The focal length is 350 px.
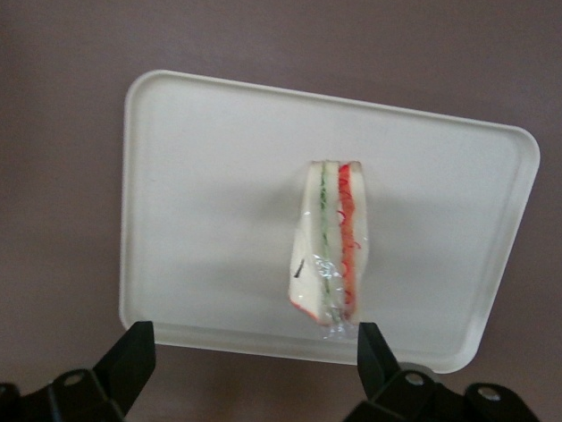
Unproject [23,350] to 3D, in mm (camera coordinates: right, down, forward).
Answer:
(-273, 147, 367)

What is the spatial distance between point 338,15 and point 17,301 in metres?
0.413

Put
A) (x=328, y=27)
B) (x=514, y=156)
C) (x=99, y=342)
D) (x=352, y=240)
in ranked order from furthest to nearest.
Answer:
(x=99, y=342) → (x=514, y=156) → (x=328, y=27) → (x=352, y=240)

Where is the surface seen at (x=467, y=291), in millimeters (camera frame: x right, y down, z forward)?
(197, 85, 361)

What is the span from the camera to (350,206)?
272mm

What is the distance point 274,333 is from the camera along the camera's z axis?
36.7cm

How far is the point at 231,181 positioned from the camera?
0.326 m

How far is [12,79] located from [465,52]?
39.5 centimetres

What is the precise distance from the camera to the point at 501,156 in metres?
0.325

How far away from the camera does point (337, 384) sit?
38.6 cm

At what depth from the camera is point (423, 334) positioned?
372mm

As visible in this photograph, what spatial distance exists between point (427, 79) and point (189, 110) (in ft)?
0.701

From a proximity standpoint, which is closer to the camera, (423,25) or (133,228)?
(423,25)

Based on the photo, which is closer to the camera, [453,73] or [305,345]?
[453,73]

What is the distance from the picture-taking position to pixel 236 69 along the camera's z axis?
0.997 feet

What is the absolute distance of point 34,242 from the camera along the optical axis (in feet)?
1.110

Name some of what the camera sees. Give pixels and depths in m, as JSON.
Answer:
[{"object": "tray", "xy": [202, 202], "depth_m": 0.331}]

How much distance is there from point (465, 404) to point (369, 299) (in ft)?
0.888
